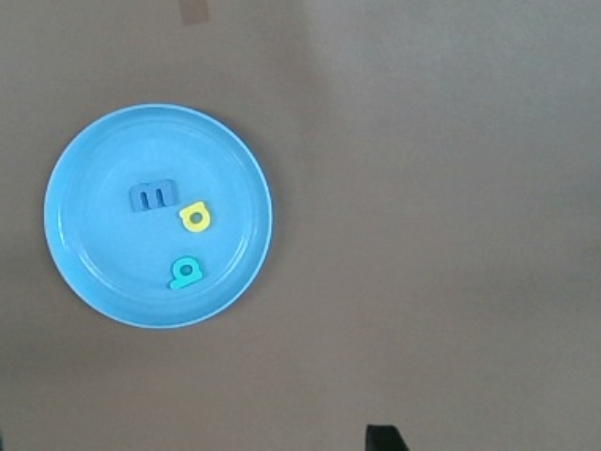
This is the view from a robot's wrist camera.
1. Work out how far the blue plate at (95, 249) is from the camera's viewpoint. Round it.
Approx. 53 centimeters.
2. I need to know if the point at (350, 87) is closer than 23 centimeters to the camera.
No.
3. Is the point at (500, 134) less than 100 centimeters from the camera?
Yes.
